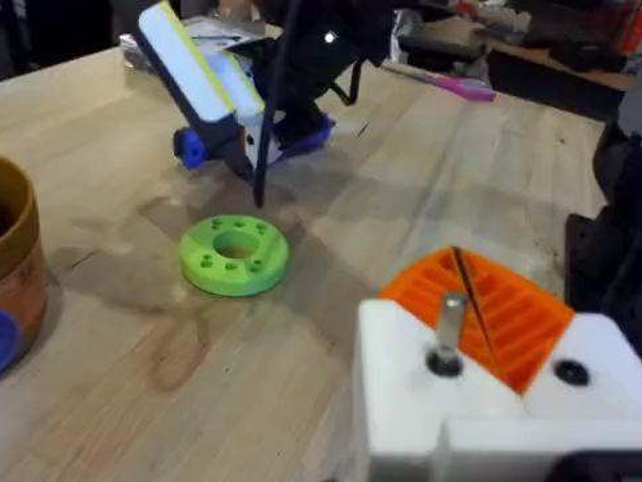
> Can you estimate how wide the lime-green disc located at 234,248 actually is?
Around 8 centimeters, I'd say.
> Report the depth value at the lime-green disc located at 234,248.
Its depth is about 42 centimeters.
